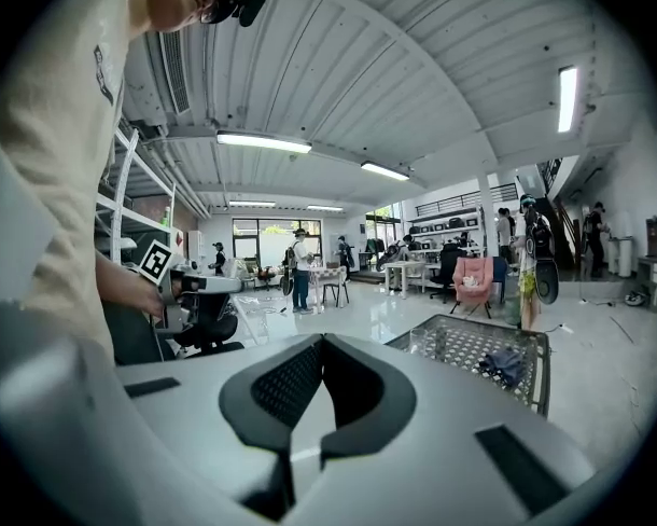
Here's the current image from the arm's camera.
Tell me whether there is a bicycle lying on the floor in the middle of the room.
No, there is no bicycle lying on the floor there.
Where along the depth axis is the surface at (379,113), counting from the camera?
That's 1.66 m.
Find the distance between the surface at (386,241) and the spot at pixel (420,342).
Straight line: 5.15 m.
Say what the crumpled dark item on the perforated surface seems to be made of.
Soft fabric.
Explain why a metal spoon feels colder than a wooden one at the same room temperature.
Metal conducts heat away from your hand faster than wood does.
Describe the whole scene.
A fisheye view shows a bright, white workshop-like room with a ridged ceiling, long lights and a shiny floor. Dark gripper jaws are in the foreground, with a person in a light shirt close by on the left. Several other people, tables and chairs are spread around the background.
Distance from camera: which is greater, the surface at (331,304) or the spot at pixel (420,342)?
The farther one is the surface at (331,304).
